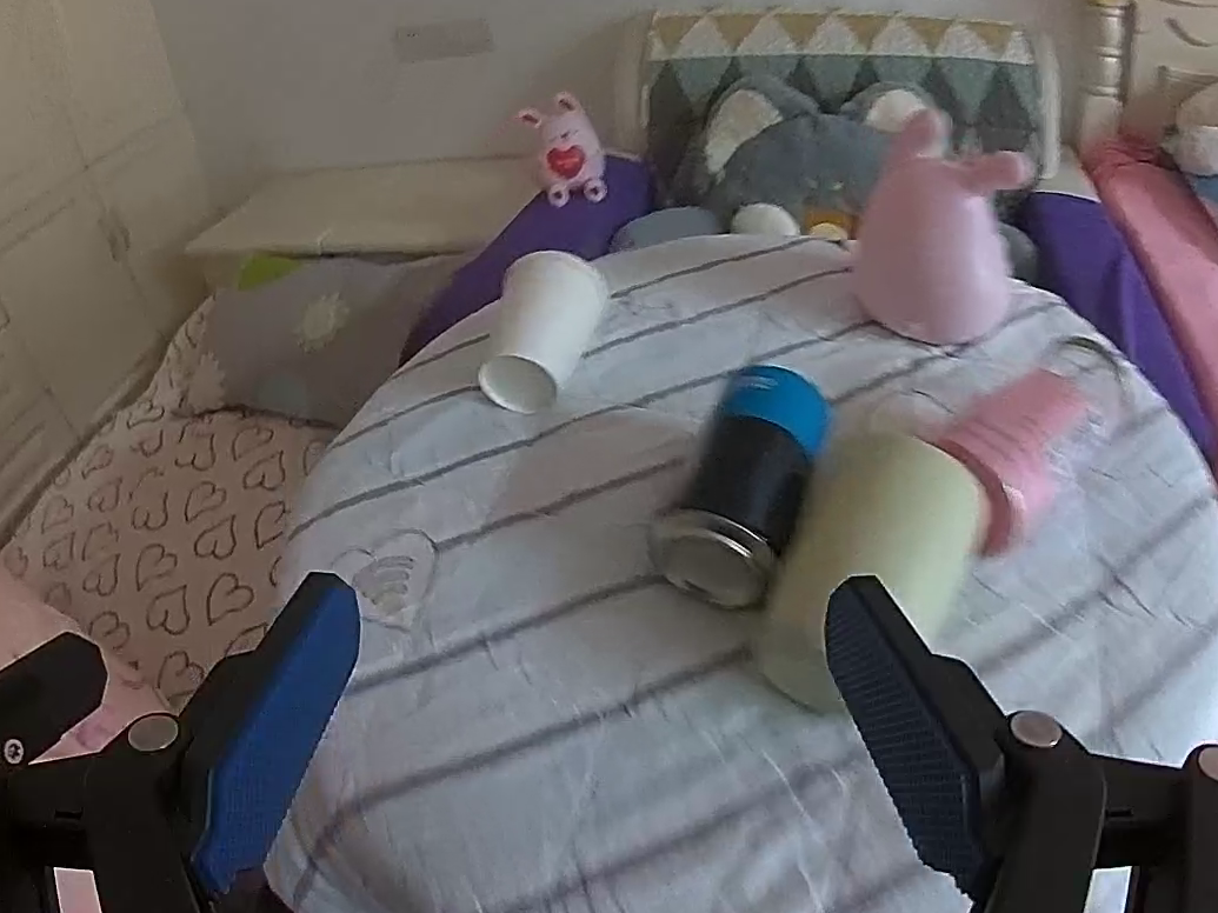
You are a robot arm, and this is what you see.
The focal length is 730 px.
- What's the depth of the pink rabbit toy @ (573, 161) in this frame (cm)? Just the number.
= 104.3
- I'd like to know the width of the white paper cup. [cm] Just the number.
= 6.0
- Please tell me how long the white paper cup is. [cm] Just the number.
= 11.0
